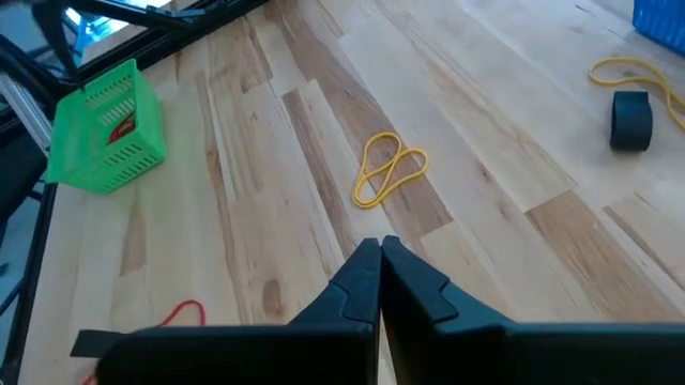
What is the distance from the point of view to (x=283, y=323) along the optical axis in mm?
260

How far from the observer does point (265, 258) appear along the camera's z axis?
0.962 feet

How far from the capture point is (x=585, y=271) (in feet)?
0.71

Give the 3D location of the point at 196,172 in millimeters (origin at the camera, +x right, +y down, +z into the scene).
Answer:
(-165, -22, 374)

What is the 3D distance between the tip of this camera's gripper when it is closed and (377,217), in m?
0.17

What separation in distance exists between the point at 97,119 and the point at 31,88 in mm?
117

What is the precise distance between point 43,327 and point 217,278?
190mm

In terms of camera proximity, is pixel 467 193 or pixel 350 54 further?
pixel 350 54

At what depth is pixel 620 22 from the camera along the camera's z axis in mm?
304

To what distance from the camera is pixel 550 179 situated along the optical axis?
253mm

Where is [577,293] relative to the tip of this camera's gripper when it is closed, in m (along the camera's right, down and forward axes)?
(0.130, 0.043, 0.102)

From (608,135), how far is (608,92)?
0.04 meters

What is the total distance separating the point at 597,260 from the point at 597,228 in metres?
0.02

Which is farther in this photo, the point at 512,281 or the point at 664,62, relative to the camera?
the point at 664,62

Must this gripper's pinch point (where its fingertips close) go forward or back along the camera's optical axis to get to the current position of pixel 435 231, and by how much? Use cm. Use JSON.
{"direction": "forward", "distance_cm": 15.1}

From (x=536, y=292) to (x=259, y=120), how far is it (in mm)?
312

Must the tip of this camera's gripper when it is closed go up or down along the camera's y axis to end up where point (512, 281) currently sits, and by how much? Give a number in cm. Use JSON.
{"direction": "down", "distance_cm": 4.0}

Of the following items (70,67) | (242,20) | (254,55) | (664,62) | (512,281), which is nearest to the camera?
(512,281)

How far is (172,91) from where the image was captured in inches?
18.64

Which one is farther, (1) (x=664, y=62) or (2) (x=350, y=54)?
(2) (x=350, y=54)

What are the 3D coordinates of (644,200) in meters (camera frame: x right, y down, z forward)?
(0.195, 0.005, 0.226)

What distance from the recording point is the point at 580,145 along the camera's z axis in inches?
10.17

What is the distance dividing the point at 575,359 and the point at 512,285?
213 millimetres

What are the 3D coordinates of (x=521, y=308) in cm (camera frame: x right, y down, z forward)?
(10.9, 7.3, 21.7)

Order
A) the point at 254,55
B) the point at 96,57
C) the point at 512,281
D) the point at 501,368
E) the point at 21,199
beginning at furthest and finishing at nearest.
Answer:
the point at 21,199
the point at 96,57
the point at 254,55
the point at 512,281
the point at 501,368

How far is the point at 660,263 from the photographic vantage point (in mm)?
206

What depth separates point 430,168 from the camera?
0.29 metres
